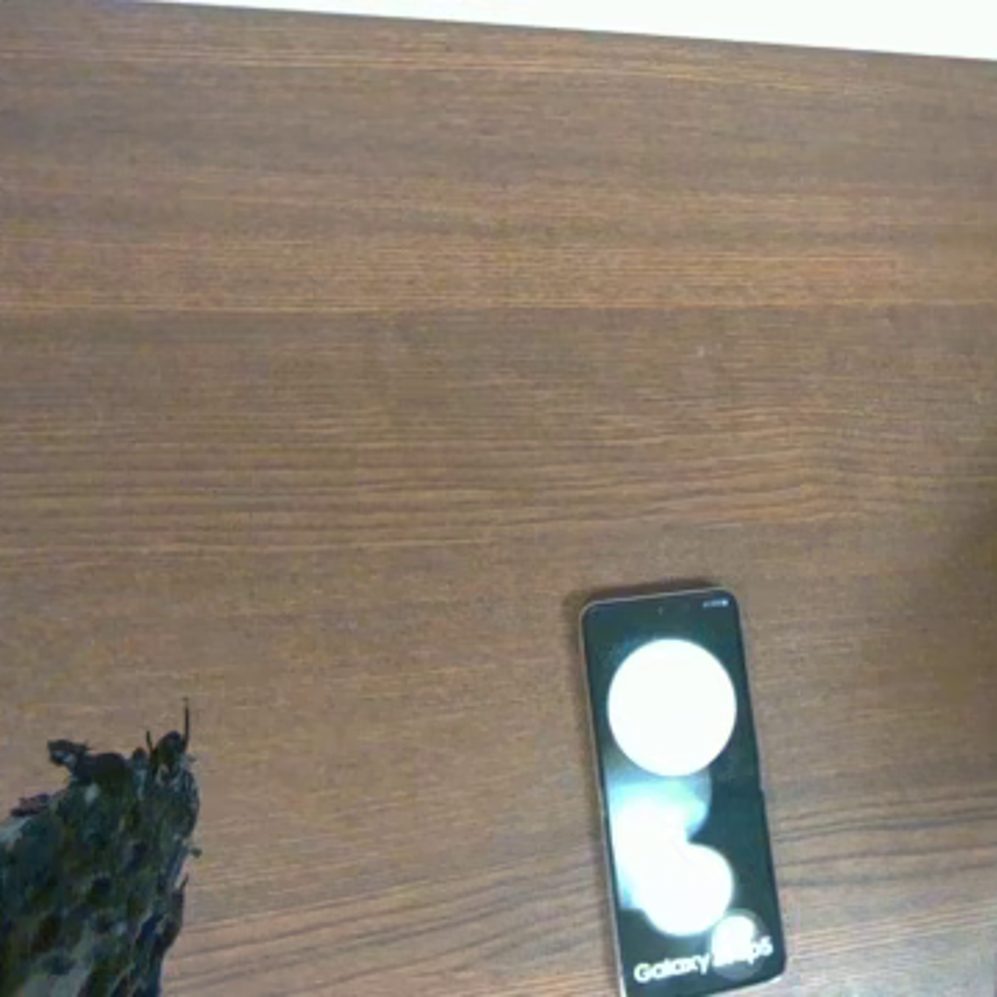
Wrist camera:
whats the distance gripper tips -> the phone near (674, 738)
approx. 296 millimetres

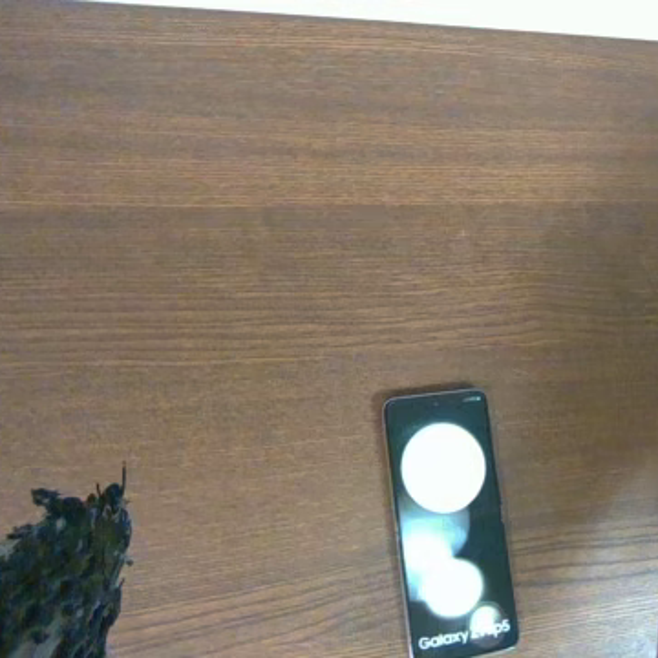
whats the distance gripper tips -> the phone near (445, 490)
approx. 296 millimetres

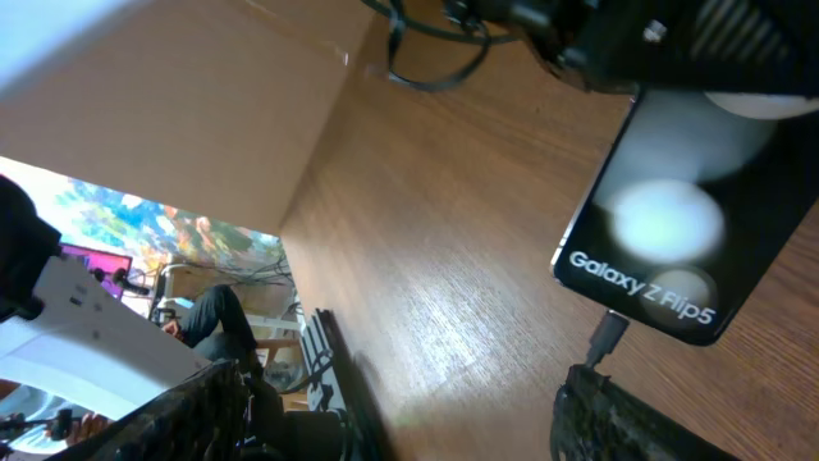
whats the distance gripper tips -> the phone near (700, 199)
approx. 142 millimetres

